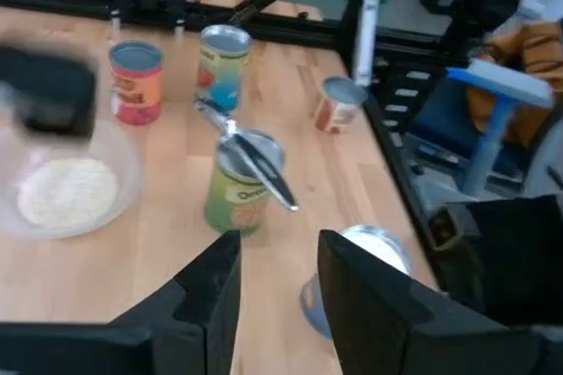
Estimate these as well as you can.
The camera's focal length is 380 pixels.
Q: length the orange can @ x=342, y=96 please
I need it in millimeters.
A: 80 mm.
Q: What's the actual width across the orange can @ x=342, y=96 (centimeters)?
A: 5.5 cm.
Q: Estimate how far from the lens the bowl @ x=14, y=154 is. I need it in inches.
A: 15.6 in.
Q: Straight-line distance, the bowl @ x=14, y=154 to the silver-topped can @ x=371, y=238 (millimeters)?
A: 363 mm.
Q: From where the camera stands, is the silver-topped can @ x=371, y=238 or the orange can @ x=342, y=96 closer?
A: The silver-topped can.
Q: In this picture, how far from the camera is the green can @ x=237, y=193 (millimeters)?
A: 363 mm.
